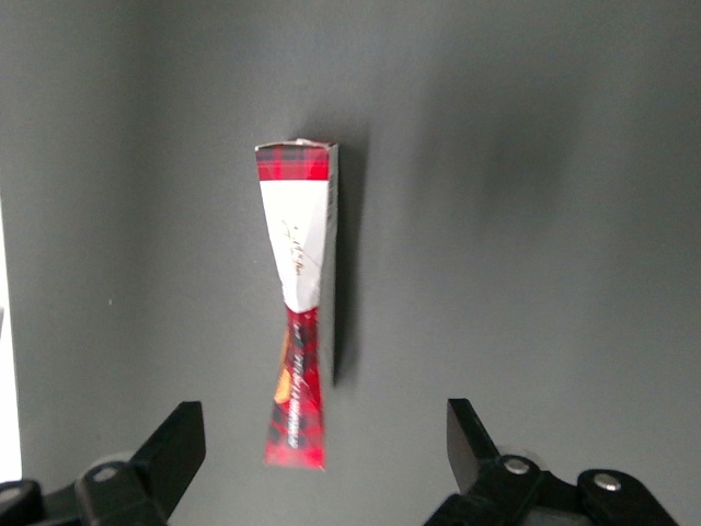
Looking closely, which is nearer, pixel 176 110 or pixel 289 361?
pixel 289 361

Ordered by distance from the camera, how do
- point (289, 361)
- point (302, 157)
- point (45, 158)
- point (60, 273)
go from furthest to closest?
1. point (60, 273)
2. point (45, 158)
3. point (289, 361)
4. point (302, 157)

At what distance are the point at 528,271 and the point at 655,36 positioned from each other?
0.594 feet

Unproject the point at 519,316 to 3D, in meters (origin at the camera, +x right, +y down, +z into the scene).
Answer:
(0.139, 0.040, 0.355)

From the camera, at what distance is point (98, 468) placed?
0.105 metres

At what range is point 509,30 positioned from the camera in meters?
0.293

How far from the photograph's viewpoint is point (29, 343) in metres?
0.389

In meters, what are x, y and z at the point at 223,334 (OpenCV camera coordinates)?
(-0.115, 0.058, 0.375)

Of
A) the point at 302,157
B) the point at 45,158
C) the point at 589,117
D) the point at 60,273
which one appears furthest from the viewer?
the point at 60,273

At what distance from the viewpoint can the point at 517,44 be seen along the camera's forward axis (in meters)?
0.295

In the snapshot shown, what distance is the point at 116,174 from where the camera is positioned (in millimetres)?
339

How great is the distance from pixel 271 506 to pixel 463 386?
23.3cm

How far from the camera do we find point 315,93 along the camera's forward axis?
0.312 meters

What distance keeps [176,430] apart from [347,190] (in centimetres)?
23.8

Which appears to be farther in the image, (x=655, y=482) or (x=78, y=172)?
(x=655, y=482)

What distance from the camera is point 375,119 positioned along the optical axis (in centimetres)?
31.5

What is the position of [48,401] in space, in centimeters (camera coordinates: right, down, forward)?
(-29.3, 12.8, 40.6)

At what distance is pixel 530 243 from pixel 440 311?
3.54 inches

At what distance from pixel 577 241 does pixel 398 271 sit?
0.143m

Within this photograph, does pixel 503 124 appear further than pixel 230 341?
No

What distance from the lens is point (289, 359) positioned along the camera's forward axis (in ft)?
0.863

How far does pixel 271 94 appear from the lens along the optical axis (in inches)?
12.37

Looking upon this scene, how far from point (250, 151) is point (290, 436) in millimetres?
210
